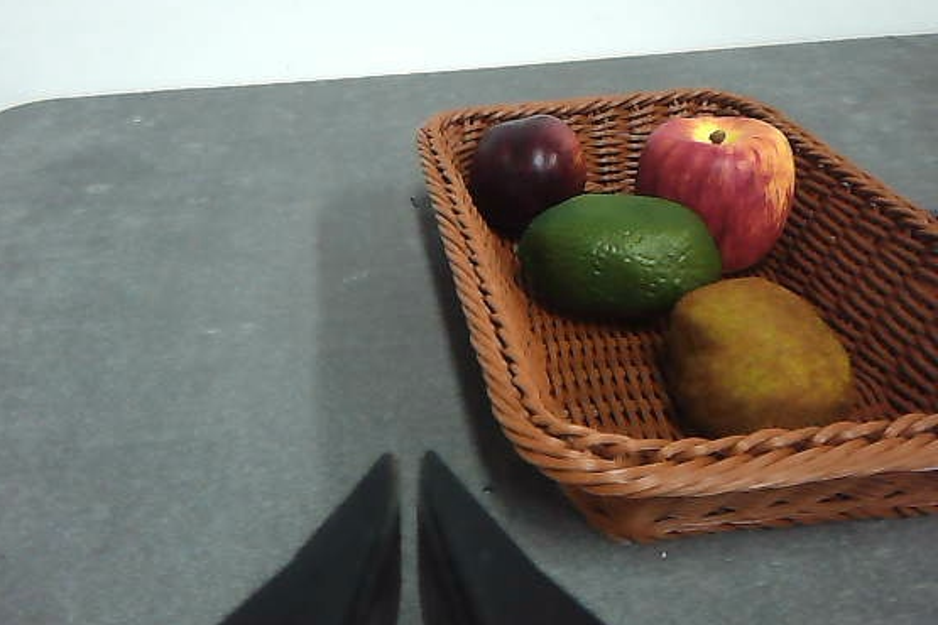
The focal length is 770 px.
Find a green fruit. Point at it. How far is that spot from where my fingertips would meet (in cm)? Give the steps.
Where the fingertips would meet: pixel (416, 475), depth ~ 12.3 cm
Green fruit: pixel (617, 250), depth ~ 31.2 cm
Ahead = object depth - fingertip depth = 31.2 - 12.3 = 18.9 cm
Right of the fingertips ~ 8.3 cm
Down from the fingertips ~ -4.6 cm
Distance = sqrt(ahead**2 + right**2 + down**2) = sqrt(18.9**2 + 8.3**2 + (-4.6)**2) = 21.1 cm
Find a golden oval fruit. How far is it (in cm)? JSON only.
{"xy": [752, 357], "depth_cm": 25.4}
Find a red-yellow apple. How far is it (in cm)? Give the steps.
Location: (722, 178)
Opposite edges: (667, 121), (783, 230)
Size in the image = sqrt((783 - 667)**2 + (230 - 121)**2) = 159 px
Physical size ~ 7.2 cm
Depth = focal length * physical size / size in the image = 770 * 7.2 / 159 = 34.9 cm
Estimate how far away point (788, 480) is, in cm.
20.2
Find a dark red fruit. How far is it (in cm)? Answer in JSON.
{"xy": [528, 166], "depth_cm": 38.0}
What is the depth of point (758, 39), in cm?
74.7
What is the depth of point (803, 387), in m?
0.25
